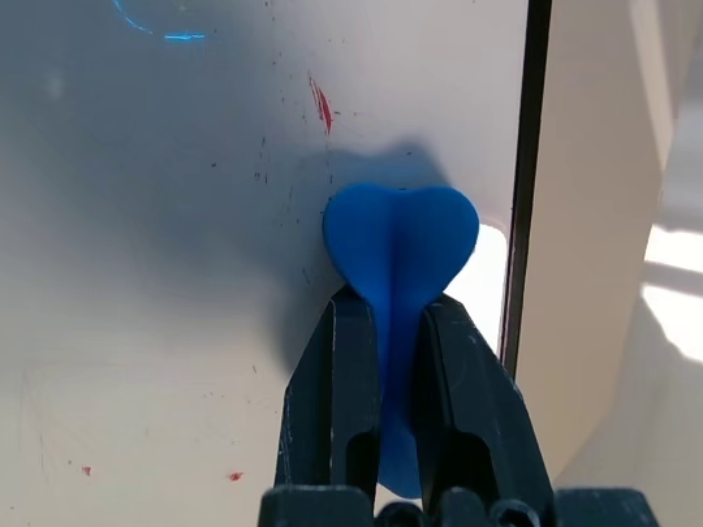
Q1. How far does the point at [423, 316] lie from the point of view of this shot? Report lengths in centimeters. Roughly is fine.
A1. Looks like 11 cm.

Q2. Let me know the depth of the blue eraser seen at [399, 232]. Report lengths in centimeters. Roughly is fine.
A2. Looks like 11 cm.

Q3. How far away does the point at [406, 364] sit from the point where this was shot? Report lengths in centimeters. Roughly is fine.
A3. 11 cm.

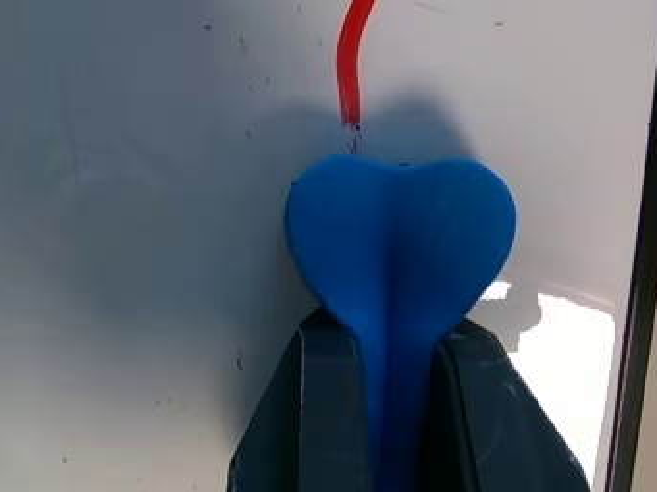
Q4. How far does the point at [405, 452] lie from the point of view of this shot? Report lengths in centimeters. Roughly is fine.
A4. Looks like 11 cm.

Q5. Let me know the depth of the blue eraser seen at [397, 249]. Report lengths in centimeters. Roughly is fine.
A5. Looks like 11 cm.

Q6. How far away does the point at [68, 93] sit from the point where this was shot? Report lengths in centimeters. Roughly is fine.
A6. 13 cm.

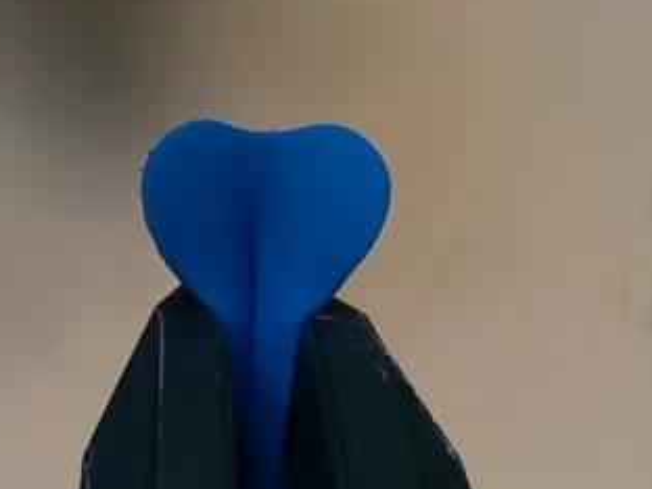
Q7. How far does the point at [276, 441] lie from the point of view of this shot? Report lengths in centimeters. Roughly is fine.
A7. Looks like 11 cm.

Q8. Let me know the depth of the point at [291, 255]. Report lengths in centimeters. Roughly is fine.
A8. Looks like 11 cm.

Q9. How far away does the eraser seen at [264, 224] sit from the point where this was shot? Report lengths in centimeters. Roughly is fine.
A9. 11 cm.

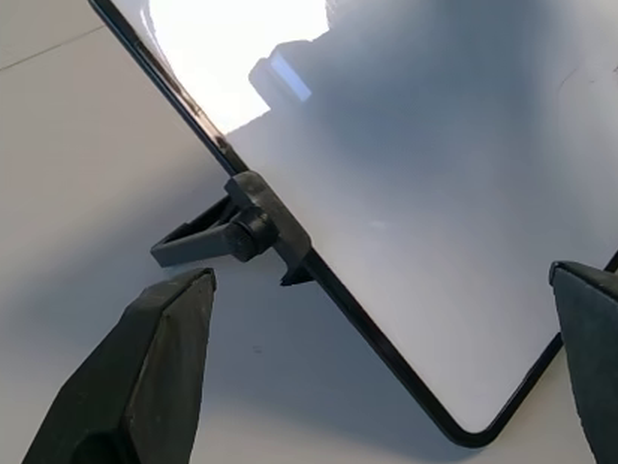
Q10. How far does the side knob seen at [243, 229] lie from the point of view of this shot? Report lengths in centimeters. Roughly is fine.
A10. Looks like 8 cm.

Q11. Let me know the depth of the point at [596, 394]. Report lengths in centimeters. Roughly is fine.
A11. Looks like 4 cm.

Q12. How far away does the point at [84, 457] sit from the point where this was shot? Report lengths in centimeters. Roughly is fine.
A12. 3 cm.

